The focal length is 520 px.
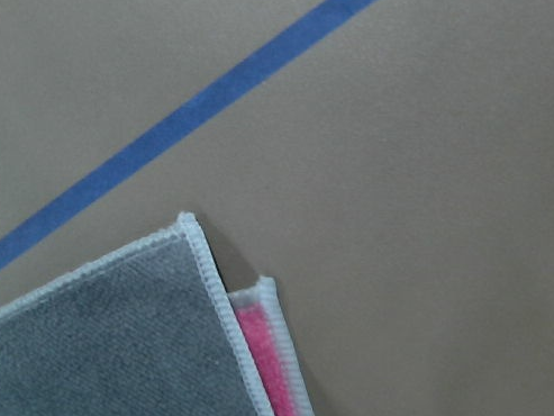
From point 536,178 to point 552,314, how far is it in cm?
4.2

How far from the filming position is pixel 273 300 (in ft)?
0.59

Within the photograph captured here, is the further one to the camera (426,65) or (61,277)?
(61,277)

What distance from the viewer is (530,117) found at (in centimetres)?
16.3

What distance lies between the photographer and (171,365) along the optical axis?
186 mm

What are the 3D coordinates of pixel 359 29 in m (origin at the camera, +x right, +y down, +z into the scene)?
(0.027, -0.059, 0.174)

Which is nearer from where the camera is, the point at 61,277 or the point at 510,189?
the point at 510,189

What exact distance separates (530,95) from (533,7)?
27 millimetres

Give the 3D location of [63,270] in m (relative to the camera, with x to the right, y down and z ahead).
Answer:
(-0.083, 0.024, 0.196)

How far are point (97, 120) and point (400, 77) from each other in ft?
0.36

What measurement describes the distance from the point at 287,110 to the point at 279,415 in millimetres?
105

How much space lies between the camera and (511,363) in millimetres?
164

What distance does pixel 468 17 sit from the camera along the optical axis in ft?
0.55

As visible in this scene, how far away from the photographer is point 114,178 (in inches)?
7.56

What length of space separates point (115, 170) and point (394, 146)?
10.1cm

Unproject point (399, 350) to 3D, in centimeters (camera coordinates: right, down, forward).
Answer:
(4.0, 4.7, 17.1)

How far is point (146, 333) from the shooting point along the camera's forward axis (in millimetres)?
186

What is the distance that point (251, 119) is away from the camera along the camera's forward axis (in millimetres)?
181

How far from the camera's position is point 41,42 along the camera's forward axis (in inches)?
7.82

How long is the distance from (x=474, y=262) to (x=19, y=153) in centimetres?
17.2
